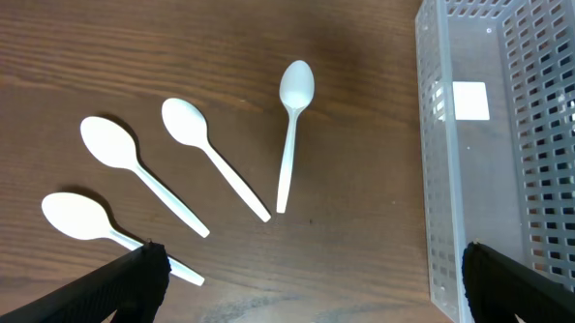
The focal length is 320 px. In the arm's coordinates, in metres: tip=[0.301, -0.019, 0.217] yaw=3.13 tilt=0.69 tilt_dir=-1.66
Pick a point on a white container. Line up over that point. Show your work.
White container: pixel (519, 197)
Spot straight below the gripper: (295, 233)
Gap right in the picture ≈ 0.239 m
Gap up in the picture ≈ 0.039 m
Picture right, in the arm's axes = (cos(yaw), sin(yaw)) = (cos(3.13), sin(3.13)) = (-1.000, 0.012)
Picture up, in the arm's axes = (-sin(yaw), cos(yaw)) = (-0.012, -1.000)
Move = gap right × picture right + gap up × picture up = 0.239 × (-1.000, 0.012) + 0.039 × (-0.012, -1.000) = (-0.239, -0.036) m
New position = tip + move = (0.301, -0.019) + (-0.239, -0.036) = (0.062, -0.055) m
Length of the move = √((-0.239)² + (-0.036)²) = 0.242 m
Lined up to begin with (within 0.02 m)? 0.242 ≥ 0.02, so no
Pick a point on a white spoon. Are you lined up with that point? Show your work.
White spoon: pixel (184, 119)
Spot straight below the gripper: (295, 233)
Gap right in the picture ≈ -0.119 m
Gap up in the picture ≈ 0.116 m
Picture right, in the arm's axes = (cos(yaw), sin(yaw)) = (cos(3.13), sin(3.13)) = (-1.000, 0.012)
Picture up, in the arm's axes = (-sin(yaw), cos(yaw)) = (-0.012, -1.000)
Move = gap right × picture right + gap up × picture up = -0.119 × (-1.000, 0.012) + 0.116 × (-0.012, -1.000) = (0.118, -0.117) m
New position = tip + move = (0.301, -0.019) + (0.118, -0.117) = (0.419, -0.136) m
Length of the move = √(0.118² + (-0.117)²) = 0.166 m
Lined up (within 0.02 m)? 0.166 ≥ 0.02, so no
